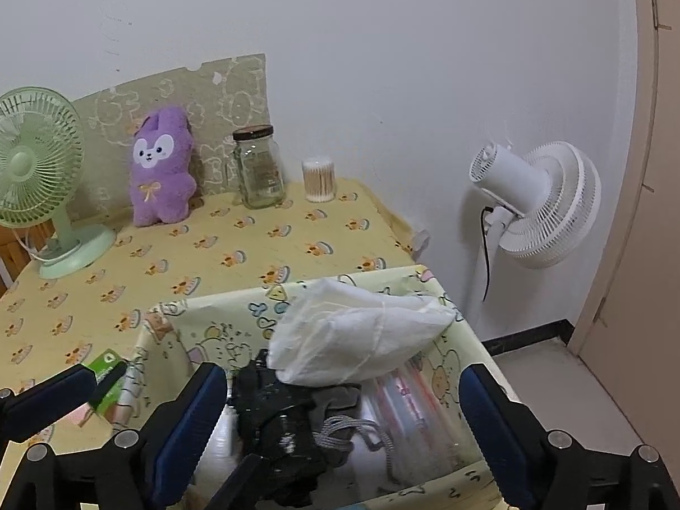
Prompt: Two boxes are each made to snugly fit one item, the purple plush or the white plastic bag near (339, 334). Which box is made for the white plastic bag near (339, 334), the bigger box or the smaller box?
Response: The smaller box.

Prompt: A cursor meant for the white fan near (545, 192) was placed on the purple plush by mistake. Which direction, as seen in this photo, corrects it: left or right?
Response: Right.

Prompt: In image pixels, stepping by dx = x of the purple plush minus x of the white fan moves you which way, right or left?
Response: Left.

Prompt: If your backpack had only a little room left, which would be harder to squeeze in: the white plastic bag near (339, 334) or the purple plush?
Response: The purple plush.

